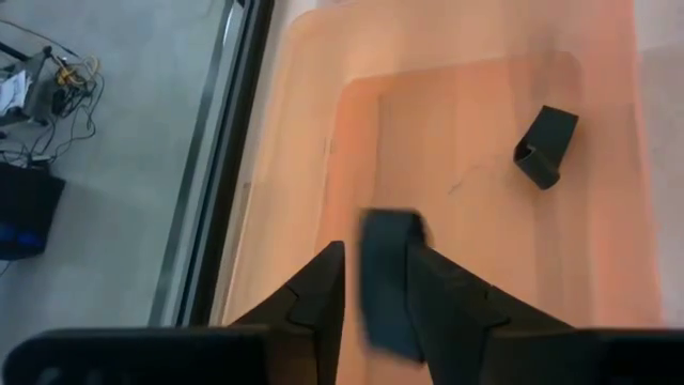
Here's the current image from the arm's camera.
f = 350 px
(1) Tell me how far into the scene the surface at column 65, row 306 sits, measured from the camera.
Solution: 177.2 centimetres
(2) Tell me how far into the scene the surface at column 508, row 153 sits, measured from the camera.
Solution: 21.0 centimetres
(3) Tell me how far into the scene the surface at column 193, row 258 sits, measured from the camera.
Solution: 27.5 centimetres
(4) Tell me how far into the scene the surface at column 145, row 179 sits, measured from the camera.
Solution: 179.2 centimetres
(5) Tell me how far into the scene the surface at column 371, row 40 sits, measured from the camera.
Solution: 24.5 centimetres
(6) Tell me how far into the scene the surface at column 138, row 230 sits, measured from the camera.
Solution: 169.8 centimetres
